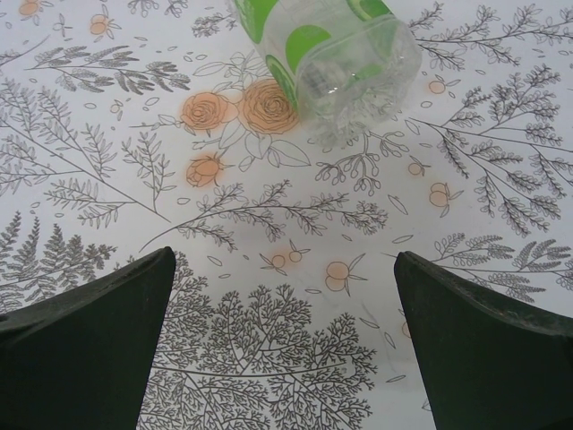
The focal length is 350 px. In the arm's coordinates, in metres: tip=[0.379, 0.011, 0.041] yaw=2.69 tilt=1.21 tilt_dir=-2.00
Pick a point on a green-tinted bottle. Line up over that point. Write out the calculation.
Green-tinted bottle: pixel (331, 54)
Where the gripper would land: (289, 272)
Gap right in the image ≈ 0.023 m
Gap up in the image ≈ 0.081 m
Image right, in the arm's axes = (cos(yaw), sin(yaw)) = (cos(2.69), sin(2.69)) = (-0.900, 0.436)
Image up, in the arm's axes = (-sin(yaw), cos(yaw)) = (-0.436, -0.900)
Move = gap right × image right + gap up × image up = 0.023 × (-0.900, 0.436) + 0.081 × (-0.436, -0.900) = (-0.056, -0.063) m
Target = tip + move = (0.379, 0.011) + (-0.056, -0.063) = (0.323, -0.052) m
Length of the move = √((-0.056)² + (-0.063)²) = 0.084 m
Lined up before the move (within 0.02 m)? 0.084 ≥ 0.02, so no
